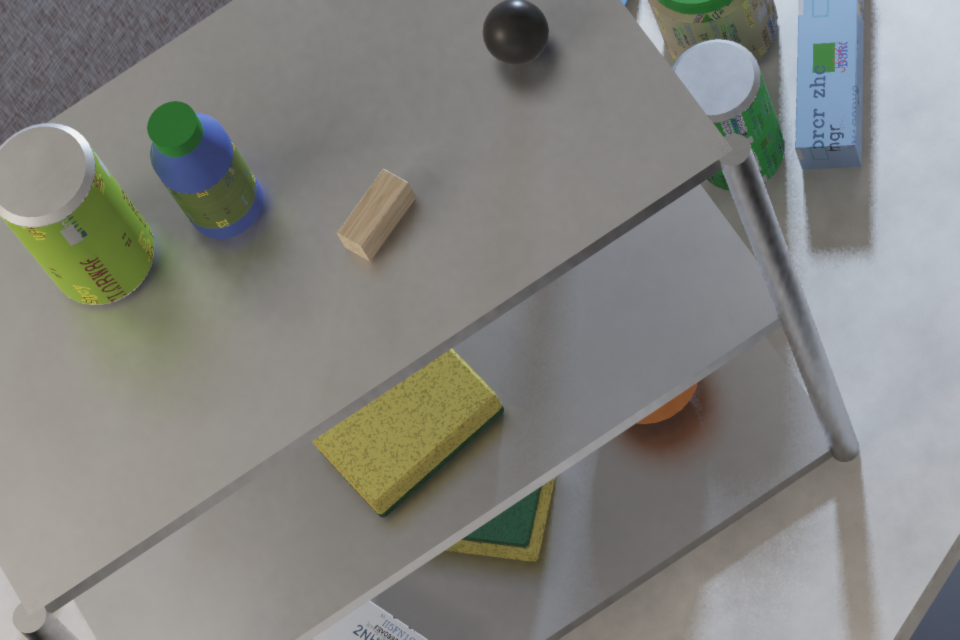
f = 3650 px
- deeper object, the point at <770, 421> vs the bottle located at <203, 171>: the point at <770, 421>
- the ball located at <515, 32> distance from viewpoint: 2.16m
- farther from viewpoint the point at <601, 494> vs the point at <27, 431>: the point at <601, 494>
- the can located at <73, 215> z distance from camera: 2.09m
- the point at <323, 307> distance from the can located at <73, 215>: 0.17m
- depth of the point at <323, 307>: 2.16m
- the point at <528, 534> distance from lens: 2.55m
- sensor-to-point at <462, 527> distance: 2.34m
